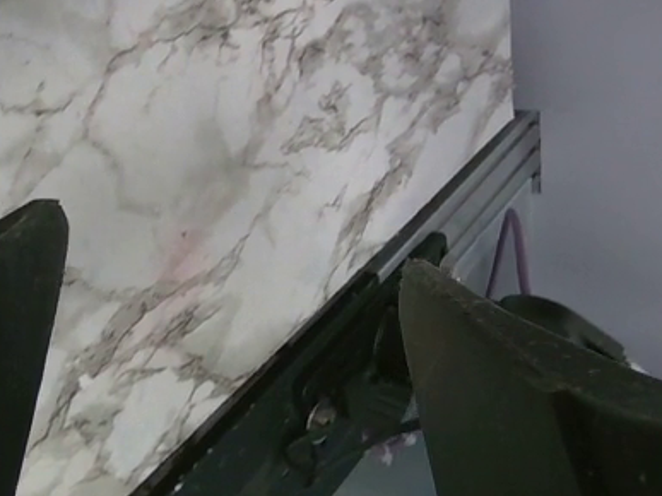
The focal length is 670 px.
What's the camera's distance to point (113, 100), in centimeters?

27.0 cm.

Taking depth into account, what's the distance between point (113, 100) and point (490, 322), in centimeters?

21.2 cm.

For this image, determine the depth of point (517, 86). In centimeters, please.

66.9 cm.

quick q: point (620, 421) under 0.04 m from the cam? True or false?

False.

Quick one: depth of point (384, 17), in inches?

17.0 in.

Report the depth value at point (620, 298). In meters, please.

0.740 m.

